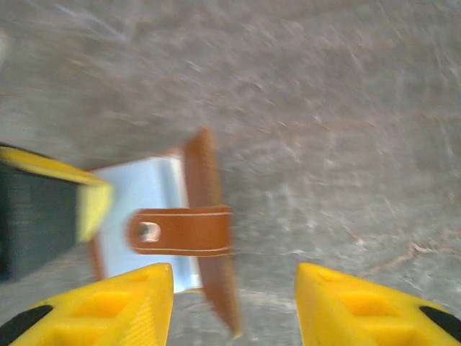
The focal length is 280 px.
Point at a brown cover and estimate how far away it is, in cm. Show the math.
Pixel: (199, 227)
Edges: (127, 241), (229, 231)
Size in the image = √((229 − 127)² + (241 − 231)²) = 102 px
Actual size ≈ 5.1 cm
Distance = focal length × actual size ÷ size in the image = 280 × 5.1 ÷ 102 = 14.0 cm
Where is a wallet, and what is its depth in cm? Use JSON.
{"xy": [167, 218], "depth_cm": 13.5}
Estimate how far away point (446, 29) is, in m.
0.190
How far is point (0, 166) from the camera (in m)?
0.126
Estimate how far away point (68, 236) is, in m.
0.155
